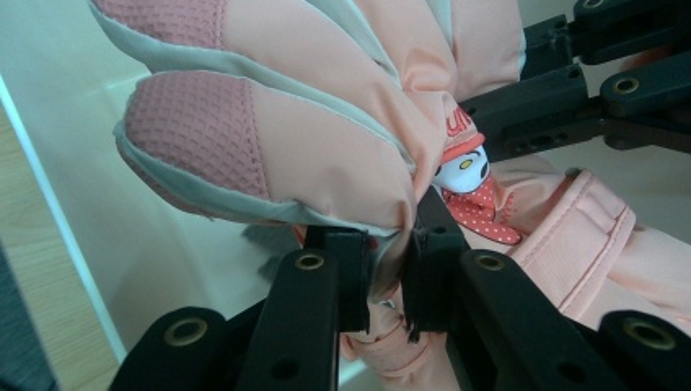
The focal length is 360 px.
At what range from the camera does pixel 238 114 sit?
65 millimetres

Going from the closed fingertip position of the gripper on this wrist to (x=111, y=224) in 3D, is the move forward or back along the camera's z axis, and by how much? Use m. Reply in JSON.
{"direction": "forward", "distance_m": 0.092}

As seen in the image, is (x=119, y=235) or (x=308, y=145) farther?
(x=119, y=235)

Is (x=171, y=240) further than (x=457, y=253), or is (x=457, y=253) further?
(x=171, y=240)

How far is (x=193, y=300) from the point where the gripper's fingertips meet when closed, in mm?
142

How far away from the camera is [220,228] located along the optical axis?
8.56 inches

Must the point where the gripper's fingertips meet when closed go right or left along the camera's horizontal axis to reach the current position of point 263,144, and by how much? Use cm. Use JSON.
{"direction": "left", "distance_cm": 2.5}

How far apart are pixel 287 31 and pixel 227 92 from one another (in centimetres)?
1.6

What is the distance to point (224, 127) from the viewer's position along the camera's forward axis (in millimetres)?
64

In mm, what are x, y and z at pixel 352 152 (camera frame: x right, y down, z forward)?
(1, -9, 71)

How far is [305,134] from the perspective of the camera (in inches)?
2.69

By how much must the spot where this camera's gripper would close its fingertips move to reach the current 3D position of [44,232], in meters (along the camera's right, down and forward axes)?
(-0.179, 0.013, 0.084)

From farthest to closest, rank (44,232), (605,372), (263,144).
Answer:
(44,232)
(263,144)
(605,372)

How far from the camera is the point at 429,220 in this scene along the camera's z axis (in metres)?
0.08

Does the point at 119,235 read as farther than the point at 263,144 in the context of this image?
Yes

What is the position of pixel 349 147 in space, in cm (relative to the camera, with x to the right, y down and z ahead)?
(0.1, -1.0, 7.1)

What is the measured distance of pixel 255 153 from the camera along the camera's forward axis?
66 millimetres

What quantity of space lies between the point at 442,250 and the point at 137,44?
7.1cm

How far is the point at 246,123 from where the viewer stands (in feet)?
0.21

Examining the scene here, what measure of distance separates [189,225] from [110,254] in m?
0.04

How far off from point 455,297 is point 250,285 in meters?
0.16

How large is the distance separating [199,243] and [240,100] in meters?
0.17

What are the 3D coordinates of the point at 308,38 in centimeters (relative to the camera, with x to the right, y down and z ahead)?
(-0.7, -3.1, 6.8)

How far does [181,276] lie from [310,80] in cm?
17.6

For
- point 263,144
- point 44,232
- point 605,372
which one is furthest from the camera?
point 44,232

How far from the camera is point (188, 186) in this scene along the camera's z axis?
6.6 centimetres

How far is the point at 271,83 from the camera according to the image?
69mm
